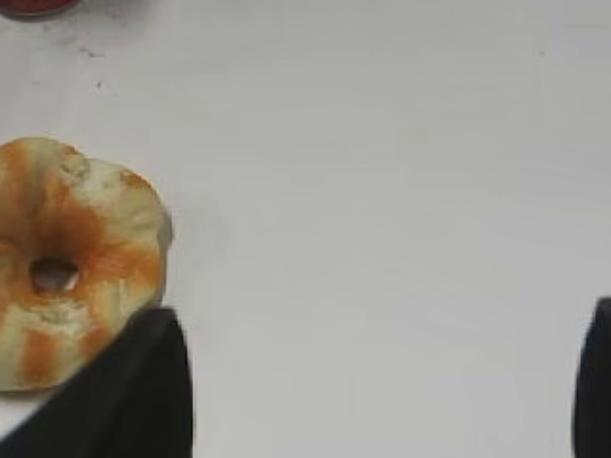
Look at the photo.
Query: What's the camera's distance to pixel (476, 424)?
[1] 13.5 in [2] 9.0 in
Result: 1
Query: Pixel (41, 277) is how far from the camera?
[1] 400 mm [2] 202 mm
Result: 1
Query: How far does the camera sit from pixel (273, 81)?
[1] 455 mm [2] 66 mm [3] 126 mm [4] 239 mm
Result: 1
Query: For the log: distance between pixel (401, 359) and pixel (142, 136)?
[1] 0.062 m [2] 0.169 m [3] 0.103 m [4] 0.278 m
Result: 2
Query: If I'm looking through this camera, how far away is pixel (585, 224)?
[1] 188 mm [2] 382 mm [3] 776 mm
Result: 2
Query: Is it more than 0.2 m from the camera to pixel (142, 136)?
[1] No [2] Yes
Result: 2
